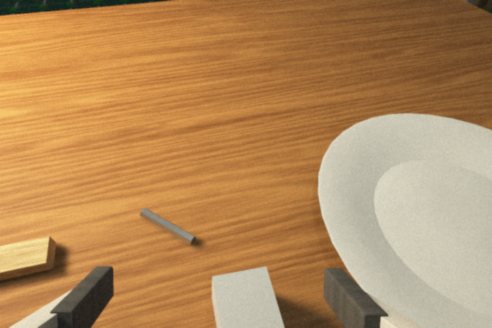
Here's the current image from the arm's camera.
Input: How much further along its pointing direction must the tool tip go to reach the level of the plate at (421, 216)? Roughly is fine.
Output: 13 centimeters
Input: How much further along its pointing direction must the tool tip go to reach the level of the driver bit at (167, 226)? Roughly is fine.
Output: 11 centimeters
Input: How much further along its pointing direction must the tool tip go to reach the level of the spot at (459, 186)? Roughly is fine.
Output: 15 centimeters
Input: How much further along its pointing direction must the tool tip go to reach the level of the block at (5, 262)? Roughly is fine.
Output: 8 centimeters
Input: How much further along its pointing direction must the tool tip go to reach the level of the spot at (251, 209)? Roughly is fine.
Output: 14 centimeters
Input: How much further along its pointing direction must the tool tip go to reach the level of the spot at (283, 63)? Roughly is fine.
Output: 31 centimeters
